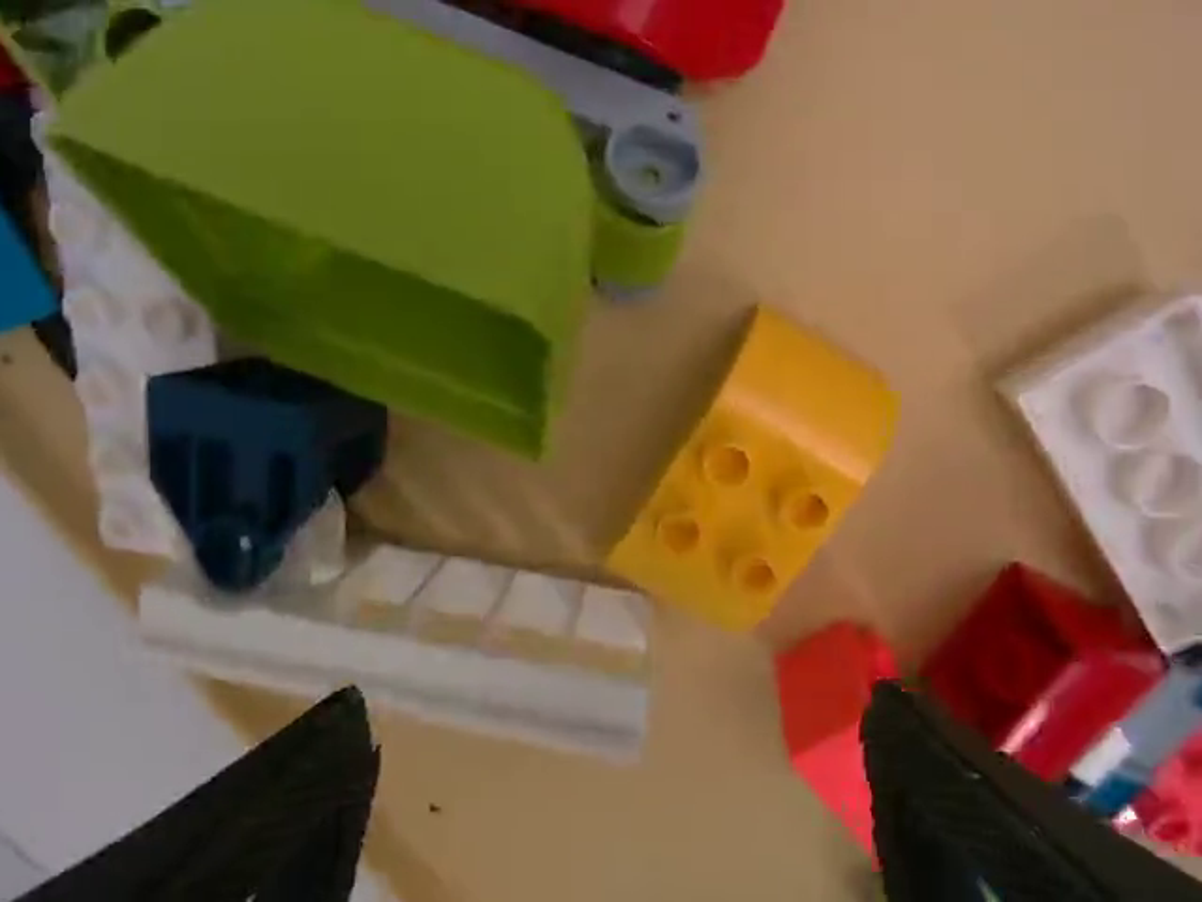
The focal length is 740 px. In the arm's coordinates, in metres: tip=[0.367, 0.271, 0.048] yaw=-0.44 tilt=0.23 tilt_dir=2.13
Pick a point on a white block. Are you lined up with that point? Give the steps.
White block: at (406, 649)
Spot straight below the gripper: (669, 556)
Gap right in the image ≈ -0.045 m
Gap up in the image ≈ -0.011 m
Image right, in the arm's axes = (cos(yaw), sin(yaw)) = (cos(-0.44), sin(-0.44)) = (0.905, -0.426)
Image up, in the arm's axes = (-sin(yaw), cos(yaw)) = (0.426, 0.905)
Move = gap right × image right + gap up × image up = -0.045 × (0.905, -0.426) + (-0.011) × (0.426, 0.905) = (-0.045, 0.009) m
New position = tip + move = (0.367, 0.271) + (-0.045, 0.009) = (0.322, 0.280) m
Length of the move = √((-0.045)² + 0.009²) = 0.046 m
Lined up (within 0.02 m)? 0.046 ≥ 0.02, so no
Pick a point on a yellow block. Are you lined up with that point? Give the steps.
Yellow block: at (759, 470)
Spot straight below the gripper: (669, 556)
Gap right in the image ≈ 0.016 m
Gap up in the image ≈ 0.018 m
Image right, in the arm's axes = (cos(yaw), sin(yaw)) = (cos(-0.44), sin(-0.44)) = (0.905, -0.426)
Image up, in the arm's axes = (-sin(yaw), cos(yaw)) = (0.426, 0.905)
Move = gap right × image right + gap up × image up = 0.016 × (0.905, -0.426) + 0.018 × (0.426, 0.905) = (0.022, 0.009) m
New position = tip + move = (0.367, 0.271) + (0.022, 0.009) = (0.389, 0.280) m
Length of the move = √(0.022² + 0.009²) = 0.024 m
Lined up (within 0.02 m)? 0.024 ≥ 0.02, so no
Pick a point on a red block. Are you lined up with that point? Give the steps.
Red block: at (827, 707)
Spot straight below the gripper: (669, 556)
Gap right in the image ≈ 0.031 m
Gap up in the image ≈ -0.032 m
Image right, in the arm's axes = (cos(yaw), sin(yaw)) = (cos(-0.44), sin(-0.44)) = (0.905, -0.426)
Image up, in the arm's axes = (-sin(yaw), cos(yaw)) = (0.426, 0.905)
Move = gap right × image right + gap up × image up = 0.031 × (0.905, -0.426) + (-0.032) × (0.426, 0.905) = (0.014, -0.042) m
New position = tip + move = (0.367, 0.271) + (0.014, -0.042) = (0.381, 0.229) m
Length of the move = √(0.014² + (-0.042)²) = 0.044 m
Lined up (within 0.02 m)? 0.044 ≥ 0.02, so no
